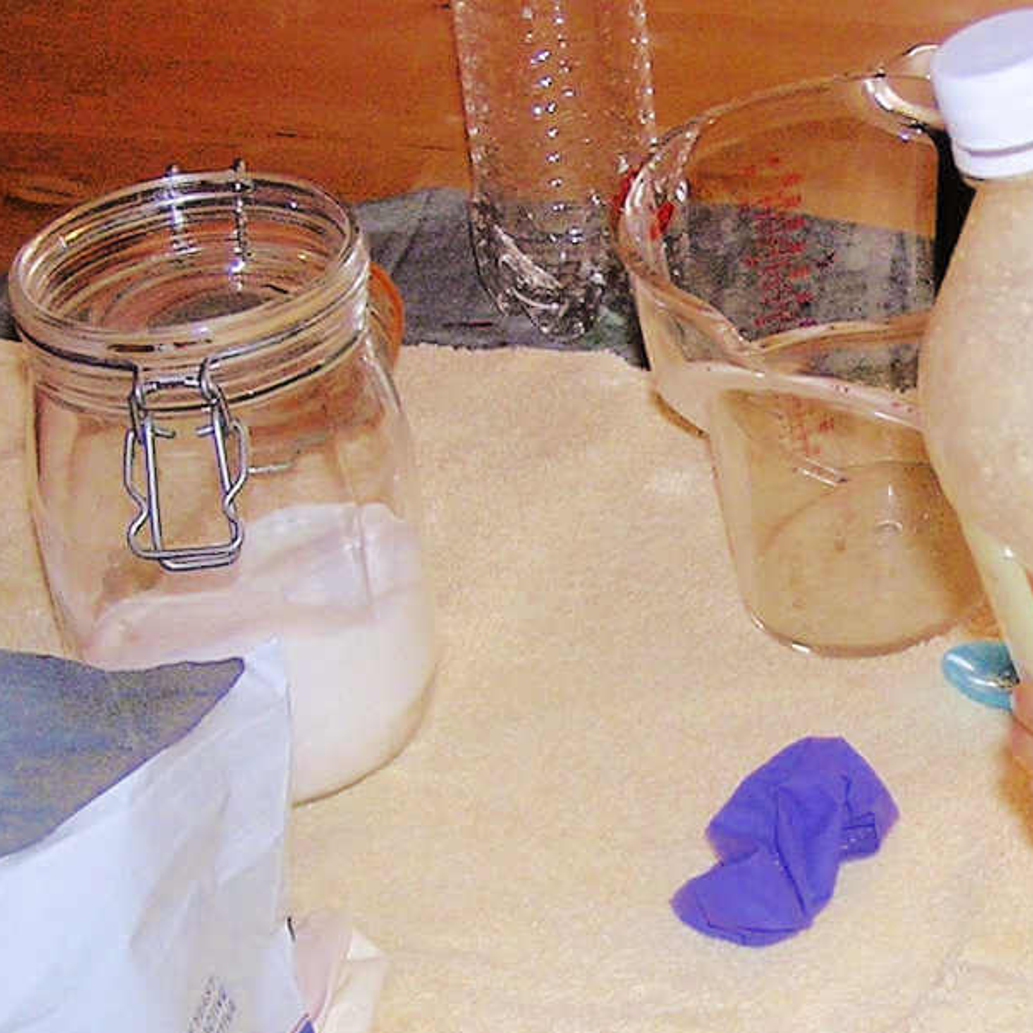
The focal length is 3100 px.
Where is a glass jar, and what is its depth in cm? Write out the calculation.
Location: (231, 449)
Endpoints: (138, 188), (349, 782)
Size in pixels = √((349 - 138)² + (782 - 188)²) = 630 px
Physical size ≈ 16.5 cm
Distance from the camera = focal length × physical size / size in pixels = 3100 × 16.5 / 630 = 81.2 cm
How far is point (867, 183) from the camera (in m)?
0.89
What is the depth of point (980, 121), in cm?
60.6
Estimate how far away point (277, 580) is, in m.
0.81
